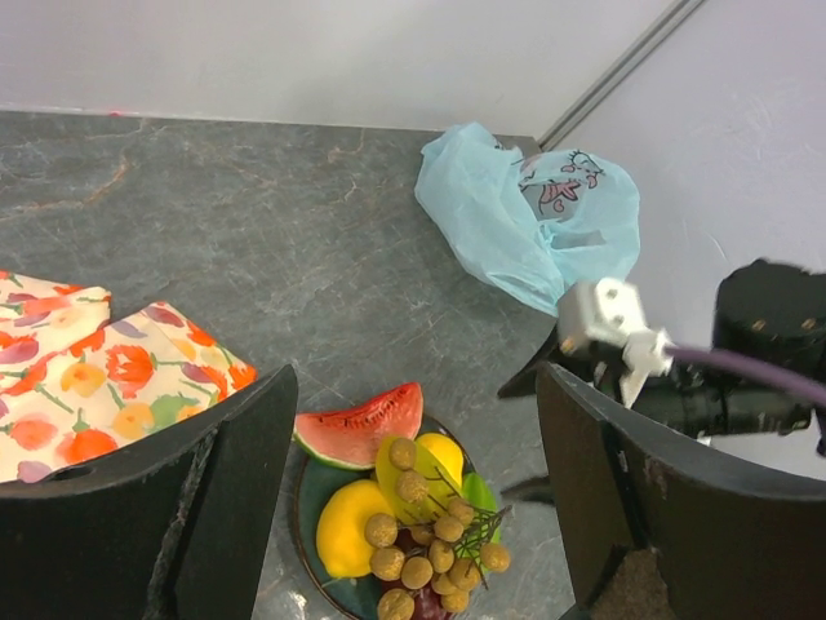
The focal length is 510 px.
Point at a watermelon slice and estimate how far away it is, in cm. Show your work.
Location: (345, 438)
Edges: (356, 407), (373, 466)
Apparent size = sqrt((373 - 356)^2 + (466 - 407)^2) = 61 px
True size ≈ 5.9 cm
Depth = focal length * true size / apparent size = 510 * 5.9 / 61 = 49.3 cm
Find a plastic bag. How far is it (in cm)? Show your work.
Location: (534, 225)
Edges: (416, 193), (638, 252)
Apparent size = sqrt((638 - 416)^2 + (252 - 193)^2) = 230 px
True size ≈ 31.4 cm
Depth = focal length * true size / apparent size = 510 * 31.4 / 230 = 69.6 cm
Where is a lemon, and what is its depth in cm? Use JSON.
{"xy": [345, 552], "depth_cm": 41.9}
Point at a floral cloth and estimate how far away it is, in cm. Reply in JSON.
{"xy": [87, 388], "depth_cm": 40.1}
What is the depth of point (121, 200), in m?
0.522
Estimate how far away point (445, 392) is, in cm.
62.6
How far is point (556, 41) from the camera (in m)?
0.787
